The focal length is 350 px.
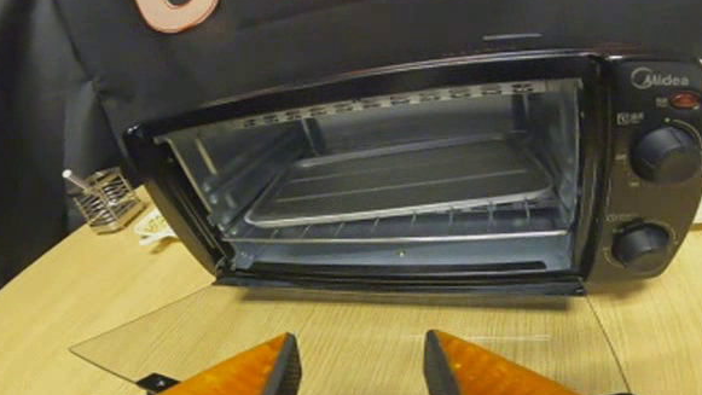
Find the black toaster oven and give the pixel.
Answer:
[424,164]

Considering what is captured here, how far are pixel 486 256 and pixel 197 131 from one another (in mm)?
231

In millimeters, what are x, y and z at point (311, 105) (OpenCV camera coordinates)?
(-21, -51, 183)

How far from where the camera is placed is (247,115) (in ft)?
0.650

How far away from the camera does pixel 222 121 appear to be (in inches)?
8.03

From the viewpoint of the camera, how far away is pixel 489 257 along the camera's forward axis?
23.8cm

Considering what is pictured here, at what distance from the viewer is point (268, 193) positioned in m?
0.366

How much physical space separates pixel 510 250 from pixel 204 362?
0.260 m

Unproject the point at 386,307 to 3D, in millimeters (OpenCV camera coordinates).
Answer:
(29, 88, 267)

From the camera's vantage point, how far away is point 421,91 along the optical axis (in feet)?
0.532

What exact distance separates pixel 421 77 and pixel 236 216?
0.240 meters

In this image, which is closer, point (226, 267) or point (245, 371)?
point (245, 371)

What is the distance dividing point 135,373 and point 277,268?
0.568 feet

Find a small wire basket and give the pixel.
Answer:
(104, 197)

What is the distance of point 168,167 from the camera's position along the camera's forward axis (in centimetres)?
25.9

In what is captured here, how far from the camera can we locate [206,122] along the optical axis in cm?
20.8

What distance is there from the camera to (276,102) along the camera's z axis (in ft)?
0.617
